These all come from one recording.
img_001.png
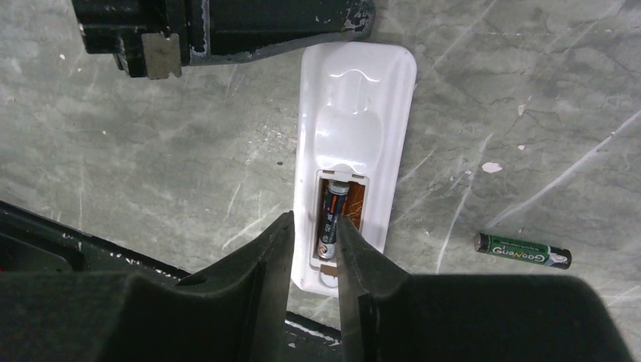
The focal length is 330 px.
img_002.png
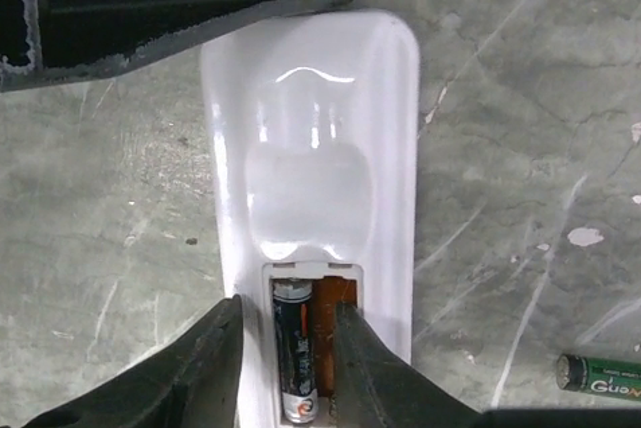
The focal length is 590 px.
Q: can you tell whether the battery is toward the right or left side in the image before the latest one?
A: right
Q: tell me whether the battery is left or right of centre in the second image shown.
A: right
